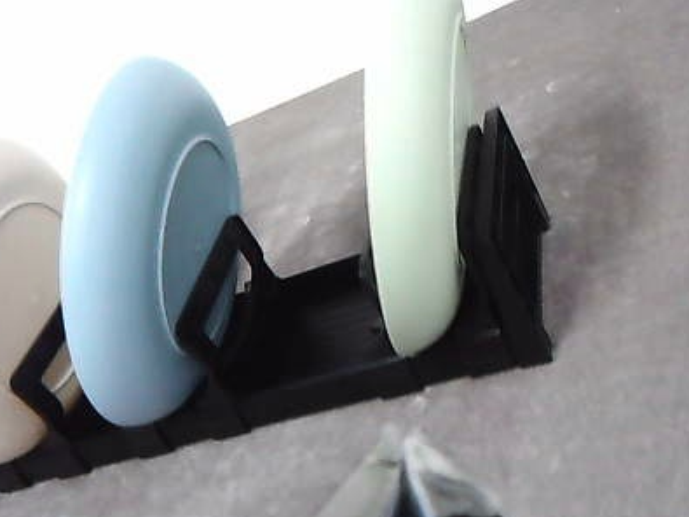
Query: What is the depth gap between the gripper fingertips and the pale green plate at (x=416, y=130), along the approach direction only in inches? Number only.
Result: 6.9
Query: up or down in the picture so the gripper points at the pale green plate
Result: up
Query: In the left-right direction, how far is the pale green plate from the fingers in inches? Number only. Count left as positive.
Result: -0.2
